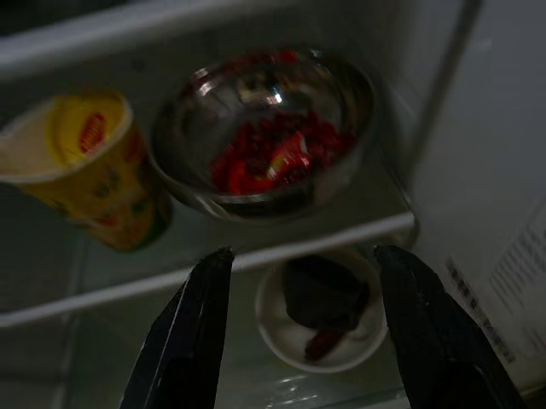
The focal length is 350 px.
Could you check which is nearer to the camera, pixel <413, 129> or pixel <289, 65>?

Measured from the camera, the closer of pixel <413, 129> and pixel <289, 65> is pixel <413, 129>.

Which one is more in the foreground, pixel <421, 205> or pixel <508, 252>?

Pixel <421, 205> and pixel <508, 252> differ in depth, and the closer of them is pixel <508, 252>.

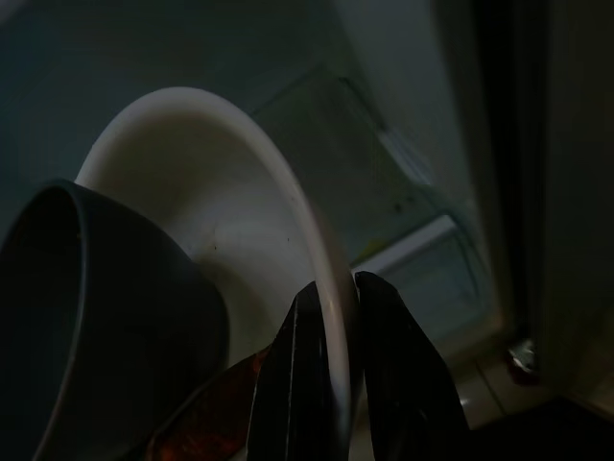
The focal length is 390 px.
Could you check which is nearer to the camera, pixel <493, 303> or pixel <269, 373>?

Measured from the camera, the closer of pixel <493, 303> and pixel <269, 373> is pixel <269, 373>.

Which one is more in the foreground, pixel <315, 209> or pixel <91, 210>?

Pixel <315, 209> and pixel <91, 210> differ in depth, and the closer of them is pixel <315, 209>.

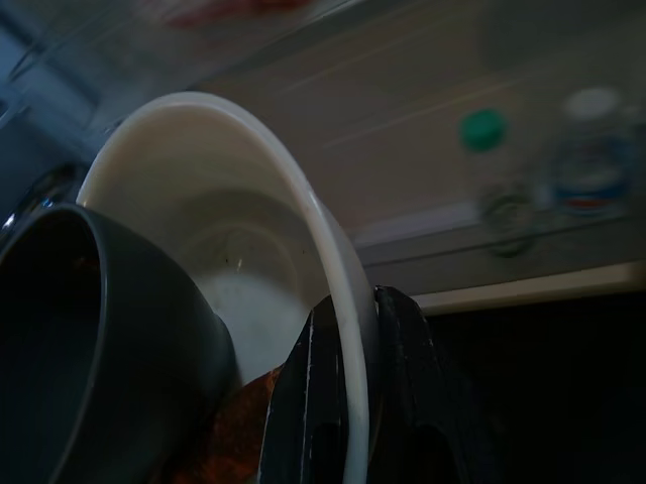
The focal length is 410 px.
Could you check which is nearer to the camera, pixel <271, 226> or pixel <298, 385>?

Measured from the camera, the closer of pixel <271, 226> and pixel <298, 385> is pixel <298, 385>.

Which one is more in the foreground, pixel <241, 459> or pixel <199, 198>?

Pixel <241, 459> and pixel <199, 198> differ in depth, and the closer of them is pixel <241, 459>.

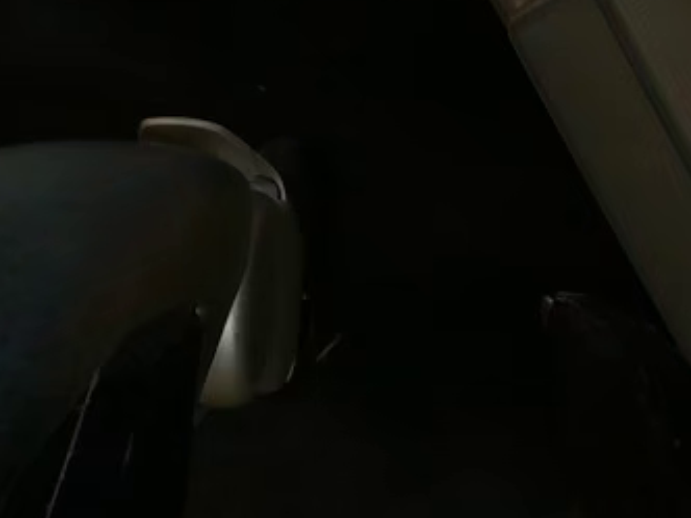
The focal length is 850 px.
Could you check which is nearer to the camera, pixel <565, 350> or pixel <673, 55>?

Measured from the camera, the closer of pixel <565, 350> and pixel <673, 55> is pixel <565, 350>.

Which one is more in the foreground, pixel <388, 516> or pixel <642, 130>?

Pixel <388, 516> and pixel <642, 130> differ in depth, and the closer of them is pixel <642, 130>.

